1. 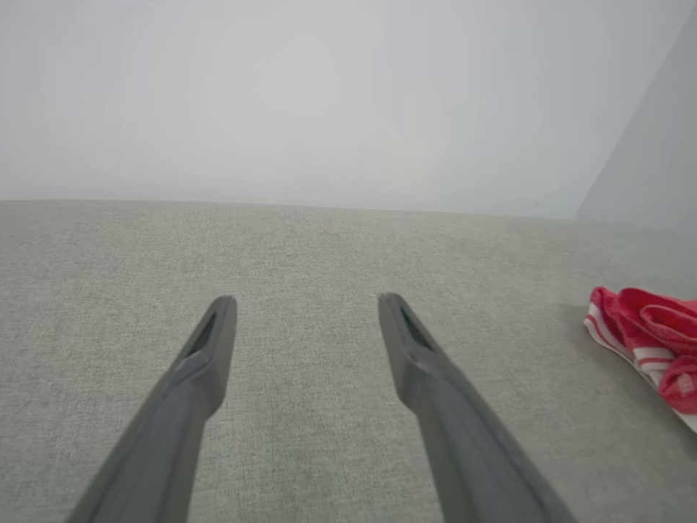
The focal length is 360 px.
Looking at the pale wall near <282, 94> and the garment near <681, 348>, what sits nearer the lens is the garment.
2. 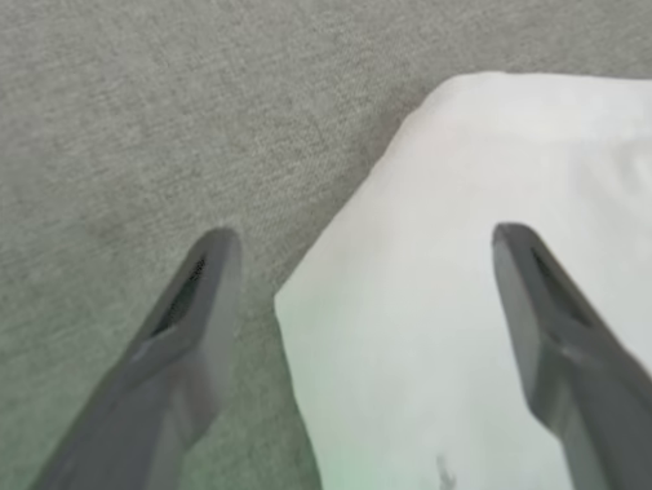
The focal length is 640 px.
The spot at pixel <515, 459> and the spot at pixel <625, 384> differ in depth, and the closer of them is the spot at pixel <625, 384>.
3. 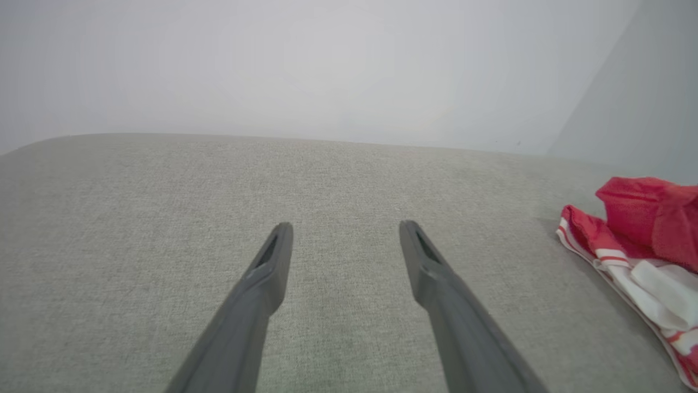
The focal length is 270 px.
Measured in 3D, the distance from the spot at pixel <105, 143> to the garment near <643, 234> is 558mm.
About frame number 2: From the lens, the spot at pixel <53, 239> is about 174mm away.
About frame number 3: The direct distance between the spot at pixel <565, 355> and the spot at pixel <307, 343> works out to 169mm.
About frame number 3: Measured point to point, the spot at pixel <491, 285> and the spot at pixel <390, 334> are 93mm apart.
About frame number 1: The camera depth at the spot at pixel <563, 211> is 748mm.
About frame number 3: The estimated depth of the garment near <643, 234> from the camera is 215mm.
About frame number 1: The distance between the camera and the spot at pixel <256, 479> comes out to 157mm.
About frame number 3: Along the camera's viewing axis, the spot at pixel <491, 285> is 204mm out.
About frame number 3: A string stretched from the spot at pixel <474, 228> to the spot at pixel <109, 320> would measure 281mm.
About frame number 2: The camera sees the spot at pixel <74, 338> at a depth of 167mm.
